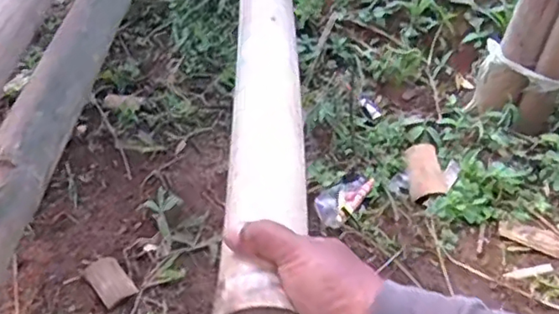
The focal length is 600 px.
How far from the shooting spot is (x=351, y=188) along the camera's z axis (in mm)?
885

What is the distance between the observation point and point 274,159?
495mm

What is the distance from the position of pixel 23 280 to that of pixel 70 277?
58 mm

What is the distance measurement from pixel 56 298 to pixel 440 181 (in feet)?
1.830

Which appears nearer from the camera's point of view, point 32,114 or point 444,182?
point 32,114

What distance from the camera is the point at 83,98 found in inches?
28.74

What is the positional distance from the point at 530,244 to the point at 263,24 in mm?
485

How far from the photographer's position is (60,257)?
781 mm

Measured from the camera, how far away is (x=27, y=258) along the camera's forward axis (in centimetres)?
78.3

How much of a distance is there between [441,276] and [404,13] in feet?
1.934

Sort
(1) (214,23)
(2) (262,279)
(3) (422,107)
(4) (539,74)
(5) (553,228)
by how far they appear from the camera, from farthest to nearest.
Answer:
1. (1) (214,23)
2. (3) (422,107)
3. (4) (539,74)
4. (5) (553,228)
5. (2) (262,279)

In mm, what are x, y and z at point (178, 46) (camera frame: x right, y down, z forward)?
(-195, -213, 1158)

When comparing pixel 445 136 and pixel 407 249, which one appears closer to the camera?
pixel 407 249

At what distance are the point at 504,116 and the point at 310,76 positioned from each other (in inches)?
13.74

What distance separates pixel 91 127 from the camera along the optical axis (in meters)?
0.993

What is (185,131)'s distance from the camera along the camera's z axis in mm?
1004

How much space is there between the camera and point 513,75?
0.975 metres

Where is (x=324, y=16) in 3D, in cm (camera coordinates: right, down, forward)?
(8.9, -27.8, 118.5)

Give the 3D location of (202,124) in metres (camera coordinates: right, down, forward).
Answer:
(-0.131, -0.055, 1.020)

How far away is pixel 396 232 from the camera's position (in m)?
0.831

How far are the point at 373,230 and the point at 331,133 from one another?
0.193 meters

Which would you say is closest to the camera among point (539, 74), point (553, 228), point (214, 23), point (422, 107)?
point (553, 228)

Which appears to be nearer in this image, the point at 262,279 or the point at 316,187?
the point at 262,279
